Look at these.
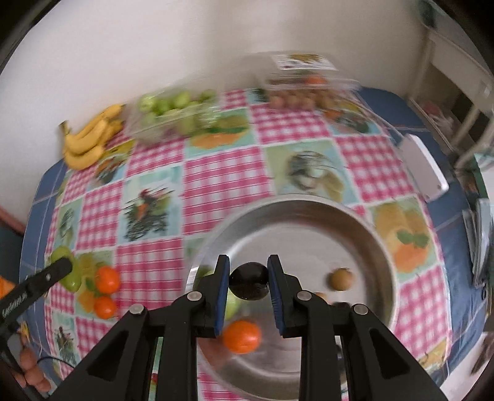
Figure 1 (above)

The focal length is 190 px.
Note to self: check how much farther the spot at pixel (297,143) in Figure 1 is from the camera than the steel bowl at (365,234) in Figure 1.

0.092m

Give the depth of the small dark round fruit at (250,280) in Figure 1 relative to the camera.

0.113m

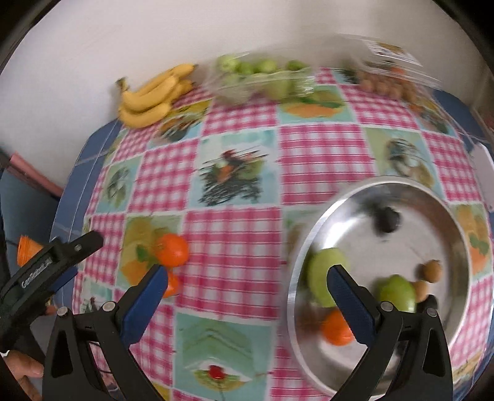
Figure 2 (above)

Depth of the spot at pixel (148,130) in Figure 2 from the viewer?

0.348m

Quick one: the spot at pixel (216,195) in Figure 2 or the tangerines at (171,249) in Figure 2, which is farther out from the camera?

The spot at pixel (216,195) in Figure 2

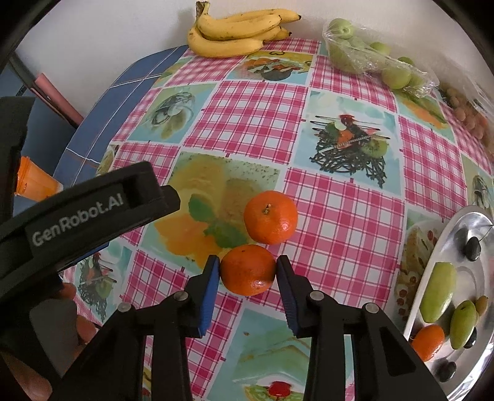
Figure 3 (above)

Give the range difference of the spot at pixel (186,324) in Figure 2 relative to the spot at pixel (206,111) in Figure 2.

-0.129m

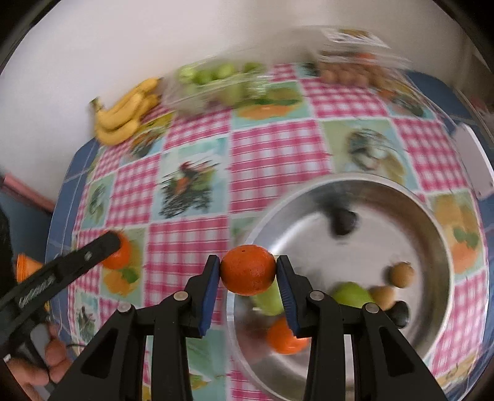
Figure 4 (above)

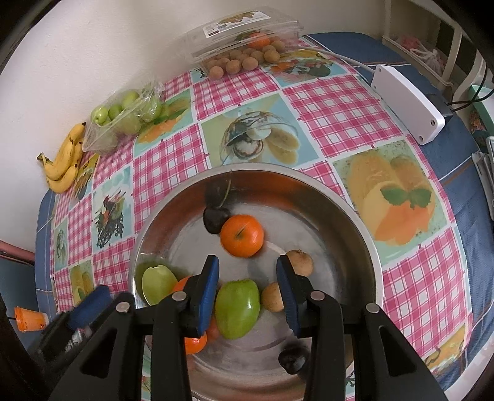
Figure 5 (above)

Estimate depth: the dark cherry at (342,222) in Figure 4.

0.159m

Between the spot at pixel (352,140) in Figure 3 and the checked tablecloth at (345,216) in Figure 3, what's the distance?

0.083m

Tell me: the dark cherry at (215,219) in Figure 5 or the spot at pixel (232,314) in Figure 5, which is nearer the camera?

The spot at pixel (232,314) in Figure 5

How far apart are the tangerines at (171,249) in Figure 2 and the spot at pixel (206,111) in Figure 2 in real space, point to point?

0.261m

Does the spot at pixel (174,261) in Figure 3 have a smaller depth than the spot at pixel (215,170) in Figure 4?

Yep

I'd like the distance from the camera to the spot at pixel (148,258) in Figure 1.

0.227m

